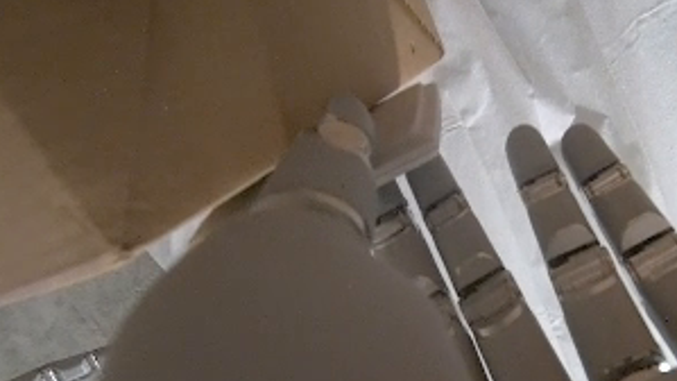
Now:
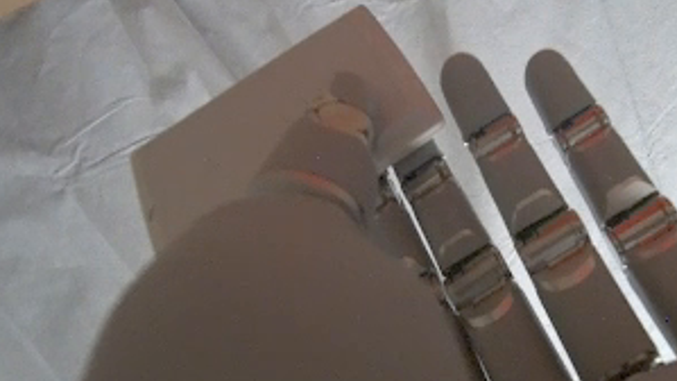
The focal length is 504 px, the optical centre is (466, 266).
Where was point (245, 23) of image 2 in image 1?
[539, 5]
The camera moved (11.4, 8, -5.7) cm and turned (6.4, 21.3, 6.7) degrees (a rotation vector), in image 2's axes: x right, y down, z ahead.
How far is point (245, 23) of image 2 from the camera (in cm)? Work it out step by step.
In image 1: (539, 5)
Lens distortion: small, but non-square pixels can throw off triangulation
Estimated depth ≈ 62.3 cm
